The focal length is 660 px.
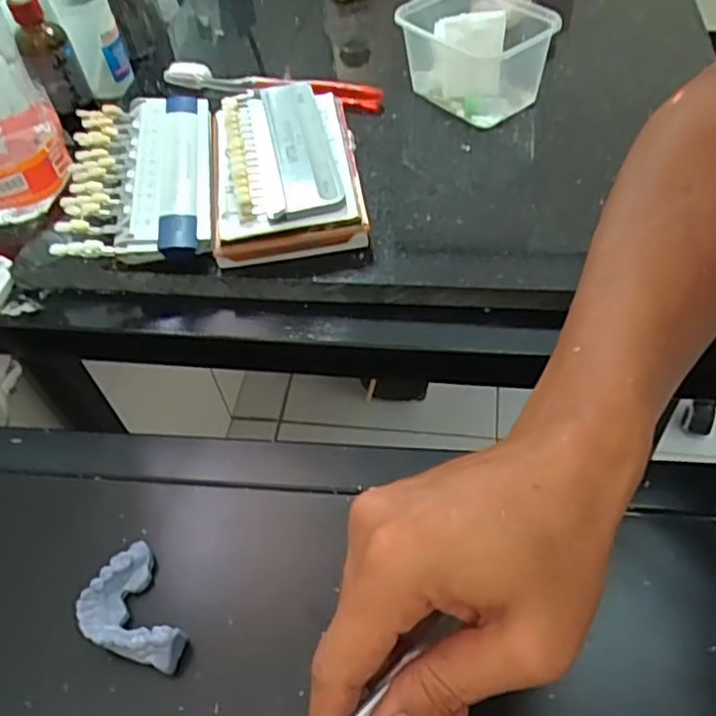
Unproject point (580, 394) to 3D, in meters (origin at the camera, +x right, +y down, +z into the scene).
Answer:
(0.091, 0.015, 0.272)

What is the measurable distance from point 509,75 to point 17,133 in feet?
1.127

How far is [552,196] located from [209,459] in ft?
0.904

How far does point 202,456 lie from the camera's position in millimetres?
407

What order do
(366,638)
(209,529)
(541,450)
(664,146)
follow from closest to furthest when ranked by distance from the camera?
(366,638)
(541,450)
(664,146)
(209,529)

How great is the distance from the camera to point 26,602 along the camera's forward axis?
1.193ft

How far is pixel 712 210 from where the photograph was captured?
1.024 feet

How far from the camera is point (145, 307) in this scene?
0.439 m

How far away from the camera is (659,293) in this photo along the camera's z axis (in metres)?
0.295

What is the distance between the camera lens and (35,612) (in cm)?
35.9

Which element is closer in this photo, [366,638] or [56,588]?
[366,638]

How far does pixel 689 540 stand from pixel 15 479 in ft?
1.291

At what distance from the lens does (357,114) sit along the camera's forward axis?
53.3 centimetres

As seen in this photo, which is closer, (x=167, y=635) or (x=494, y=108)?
(x=167, y=635)

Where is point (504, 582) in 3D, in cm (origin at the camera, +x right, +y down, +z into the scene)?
(4.9, 7.5, 22.1)

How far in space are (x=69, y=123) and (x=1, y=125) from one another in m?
0.057

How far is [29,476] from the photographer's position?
16.12 inches

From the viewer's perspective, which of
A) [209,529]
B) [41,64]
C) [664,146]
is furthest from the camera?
[41,64]

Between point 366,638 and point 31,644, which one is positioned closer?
point 366,638

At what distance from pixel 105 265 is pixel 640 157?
1.050ft

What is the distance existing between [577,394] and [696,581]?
14.8 centimetres

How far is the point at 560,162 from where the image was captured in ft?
1.496

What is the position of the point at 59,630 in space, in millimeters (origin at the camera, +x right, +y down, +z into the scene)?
(-159, 145, 352)
